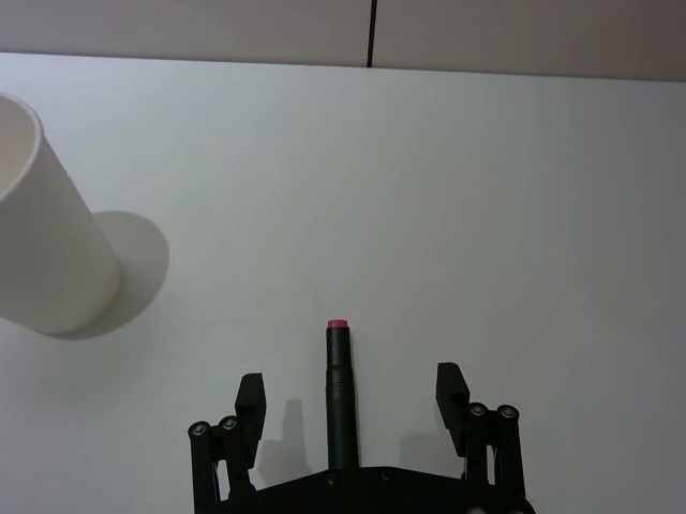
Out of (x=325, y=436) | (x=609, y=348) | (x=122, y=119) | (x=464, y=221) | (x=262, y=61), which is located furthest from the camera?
(x=262, y=61)

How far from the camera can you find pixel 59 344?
253 mm

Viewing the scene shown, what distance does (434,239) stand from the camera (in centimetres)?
29.7

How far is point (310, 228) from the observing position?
0.983ft

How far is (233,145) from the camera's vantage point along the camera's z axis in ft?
1.108

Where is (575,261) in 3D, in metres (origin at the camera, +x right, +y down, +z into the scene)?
(0.162, 0.003, 0.290)

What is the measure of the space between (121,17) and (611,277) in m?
0.432

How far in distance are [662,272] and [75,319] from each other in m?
0.383

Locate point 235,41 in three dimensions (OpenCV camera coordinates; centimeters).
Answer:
(-9.2, -18.9, 36.6)

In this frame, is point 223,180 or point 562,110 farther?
point 562,110

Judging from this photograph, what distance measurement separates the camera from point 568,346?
0.261 meters

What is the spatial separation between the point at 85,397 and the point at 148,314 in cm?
5.7

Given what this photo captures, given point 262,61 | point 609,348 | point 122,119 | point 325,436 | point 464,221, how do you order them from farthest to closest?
point 262,61, point 122,119, point 464,221, point 609,348, point 325,436

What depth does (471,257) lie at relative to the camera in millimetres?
291

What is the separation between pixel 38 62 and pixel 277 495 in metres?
0.443

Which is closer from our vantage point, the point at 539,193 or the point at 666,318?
the point at 666,318

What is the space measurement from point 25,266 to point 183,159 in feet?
0.522

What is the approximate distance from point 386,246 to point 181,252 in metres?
0.140

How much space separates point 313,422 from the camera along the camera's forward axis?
0.235 meters

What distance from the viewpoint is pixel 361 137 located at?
0.345 m

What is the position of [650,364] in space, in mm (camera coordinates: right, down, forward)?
(190, 66, 257)

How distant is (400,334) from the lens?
26.1 cm

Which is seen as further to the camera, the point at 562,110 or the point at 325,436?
the point at 562,110
